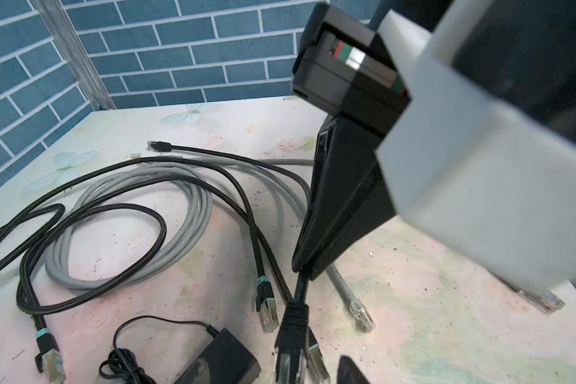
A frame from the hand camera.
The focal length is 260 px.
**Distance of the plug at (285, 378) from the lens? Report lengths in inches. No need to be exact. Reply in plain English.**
Measured from the camera, the plug at (285, 378) is 4 in away.

